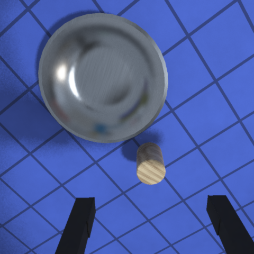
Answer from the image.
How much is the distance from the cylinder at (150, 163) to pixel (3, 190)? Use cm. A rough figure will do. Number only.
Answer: 19
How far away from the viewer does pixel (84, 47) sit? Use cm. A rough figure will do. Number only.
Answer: 22
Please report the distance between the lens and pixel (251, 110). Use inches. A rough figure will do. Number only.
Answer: 10
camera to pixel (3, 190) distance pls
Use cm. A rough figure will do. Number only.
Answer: 29
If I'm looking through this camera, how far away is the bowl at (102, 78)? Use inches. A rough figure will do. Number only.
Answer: 9
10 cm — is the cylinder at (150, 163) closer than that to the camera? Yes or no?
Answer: No
